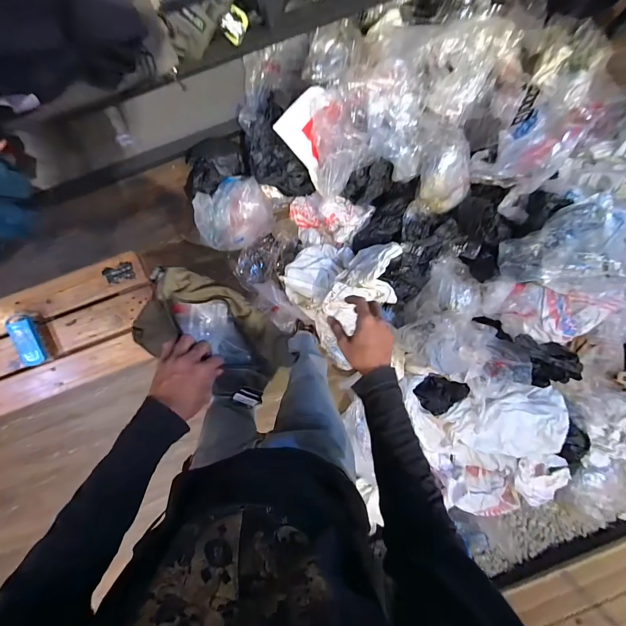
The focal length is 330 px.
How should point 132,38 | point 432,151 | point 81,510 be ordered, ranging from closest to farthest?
point 81,510, point 132,38, point 432,151

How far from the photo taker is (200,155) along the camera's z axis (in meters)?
1.15

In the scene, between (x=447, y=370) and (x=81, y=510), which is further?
(x=447, y=370)

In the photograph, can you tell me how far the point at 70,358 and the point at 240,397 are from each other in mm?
571

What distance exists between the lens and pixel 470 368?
3.825 ft

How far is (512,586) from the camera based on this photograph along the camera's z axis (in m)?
1.45

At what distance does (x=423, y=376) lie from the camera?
3.939ft

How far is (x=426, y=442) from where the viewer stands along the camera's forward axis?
116.6 cm

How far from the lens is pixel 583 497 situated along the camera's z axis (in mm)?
1312

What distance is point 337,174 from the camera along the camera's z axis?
1.01m

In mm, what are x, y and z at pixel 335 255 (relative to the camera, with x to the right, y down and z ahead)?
(83, -209, 1185)

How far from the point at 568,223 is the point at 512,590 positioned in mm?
1530

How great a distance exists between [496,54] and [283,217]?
2.803ft

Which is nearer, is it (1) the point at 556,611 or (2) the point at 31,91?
(2) the point at 31,91

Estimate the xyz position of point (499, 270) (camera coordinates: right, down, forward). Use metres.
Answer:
(0.605, -0.137, 1.051)

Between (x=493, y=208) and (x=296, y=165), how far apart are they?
0.65m

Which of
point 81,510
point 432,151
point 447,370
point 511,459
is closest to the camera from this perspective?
point 81,510

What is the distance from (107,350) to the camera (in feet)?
2.85

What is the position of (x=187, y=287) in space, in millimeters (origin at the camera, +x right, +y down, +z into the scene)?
(-196, -40, 518)

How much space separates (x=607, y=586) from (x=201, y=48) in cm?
231.3

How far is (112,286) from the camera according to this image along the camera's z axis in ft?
2.72

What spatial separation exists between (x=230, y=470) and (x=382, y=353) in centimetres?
29.3
